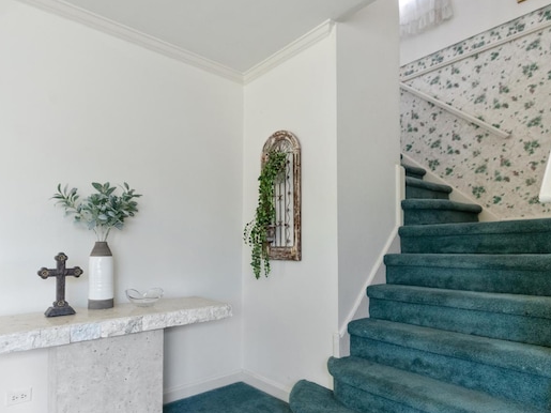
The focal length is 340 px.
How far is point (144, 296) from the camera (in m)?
2.113
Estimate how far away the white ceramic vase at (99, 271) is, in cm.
199.0
